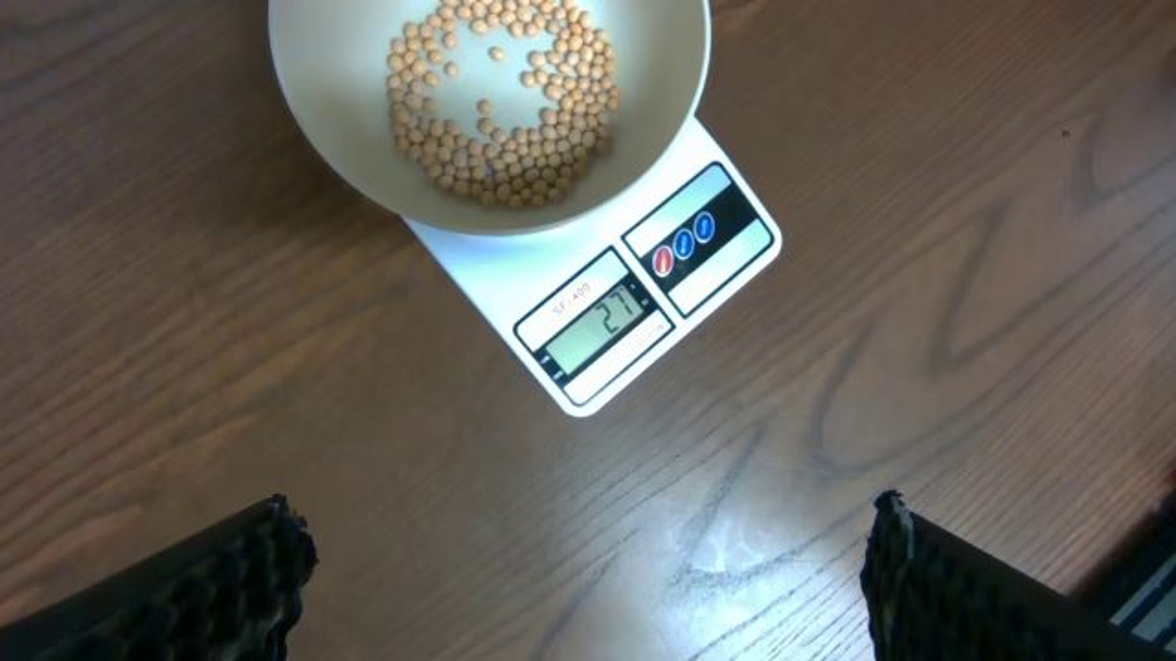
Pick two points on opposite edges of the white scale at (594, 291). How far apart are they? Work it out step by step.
Real span ~ 15.1 cm
Edge pixels: (493, 324), (714, 142)
Apparent span = sqrt((714 - 493)**2 + (324 - 142)**2) = 286 px
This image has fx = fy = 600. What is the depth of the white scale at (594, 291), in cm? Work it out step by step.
Distance = focal length * real span / apparent span = 600 * 15.1 / 286 = 31.7 cm
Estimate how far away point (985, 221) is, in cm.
35.2
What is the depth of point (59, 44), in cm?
30.9
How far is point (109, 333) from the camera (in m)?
0.304
